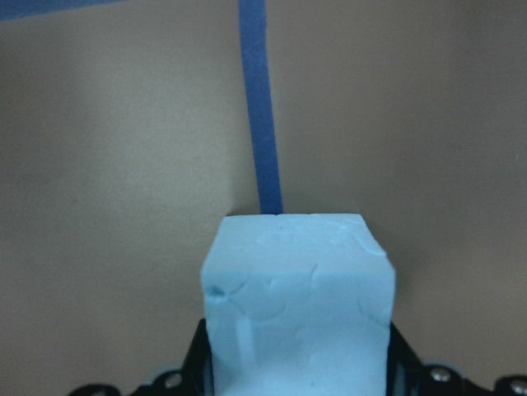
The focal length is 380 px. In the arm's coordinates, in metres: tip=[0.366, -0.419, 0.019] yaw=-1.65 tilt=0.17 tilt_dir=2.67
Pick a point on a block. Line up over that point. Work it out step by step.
Block: pixel (299, 286)
Going straight down, the gripper lands at: (293, 303)
Error right in the picture ≈ 0.002 m
Error up in the picture ≈ 0.041 m
Picture right, in the arm's axes = (cos(yaw), sin(yaw)) = (cos(-1.65), sin(-1.65)) = (-0.079, -0.997)
Picture up, in the arm's axes = (-sin(yaw), cos(yaw)) = (0.997, -0.079)
Move = error right × picture right + error up × picture up = 0.002 × (-0.079, -0.997) + 0.041 × (0.997, -0.079) = (0.041, -0.005) m
Target = tip + move = (0.366, -0.419) + (0.041, -0.005) = (0.407, -0.424) m
Length of the move = √(0.041² + (-0.005)²) = 0.041 m
Lined up to begin with (within 0.02 m)? 0.041 ≥ 0.02, so no
